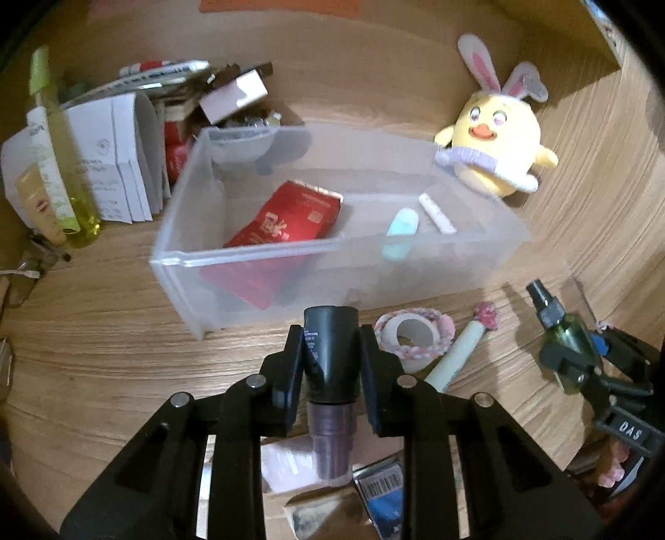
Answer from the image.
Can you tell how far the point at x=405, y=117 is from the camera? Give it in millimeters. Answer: 357 mm
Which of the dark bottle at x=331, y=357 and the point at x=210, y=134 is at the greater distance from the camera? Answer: The point at x=210, y=134
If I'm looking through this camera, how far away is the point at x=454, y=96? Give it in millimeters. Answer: 331 mm
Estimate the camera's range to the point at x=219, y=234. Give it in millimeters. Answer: 203 mm
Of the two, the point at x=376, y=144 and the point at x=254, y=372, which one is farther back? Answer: The point at x=376, y=144
